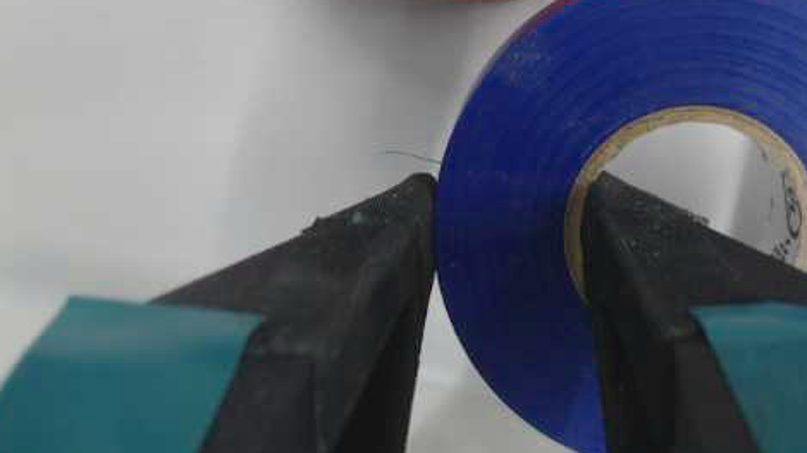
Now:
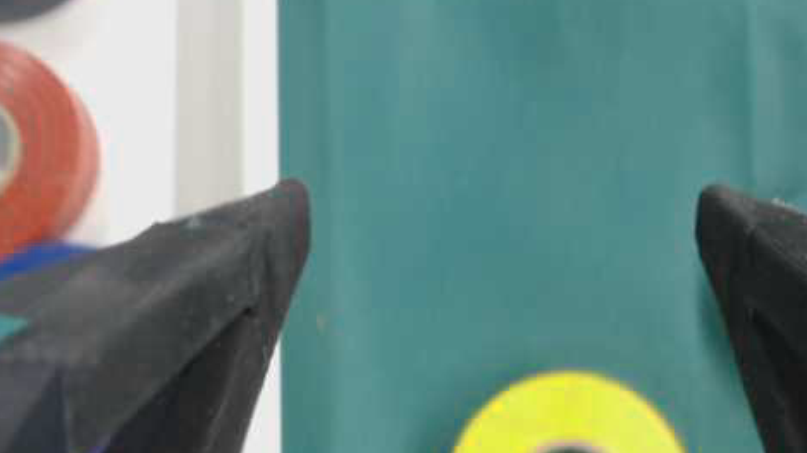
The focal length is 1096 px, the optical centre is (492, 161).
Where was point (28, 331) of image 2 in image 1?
on the gripper
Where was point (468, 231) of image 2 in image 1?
out of view
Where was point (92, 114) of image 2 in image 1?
out of view
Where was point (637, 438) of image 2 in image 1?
out of view
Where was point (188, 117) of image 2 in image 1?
out of view
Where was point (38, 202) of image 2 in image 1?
out of view
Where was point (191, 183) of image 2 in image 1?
out of view
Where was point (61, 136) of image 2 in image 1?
out of view
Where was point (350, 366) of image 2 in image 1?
out of view
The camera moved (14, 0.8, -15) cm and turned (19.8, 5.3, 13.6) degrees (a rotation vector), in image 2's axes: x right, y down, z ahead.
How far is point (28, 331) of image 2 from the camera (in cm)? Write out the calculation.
In image 1: it moves with the camera, so can't triangulate
Estimated depth ≈ 9.8 cm
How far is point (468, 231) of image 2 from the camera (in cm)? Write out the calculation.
In image 1: out of view, so can't triangulate
Estimated depth ≈ 36.3 cm
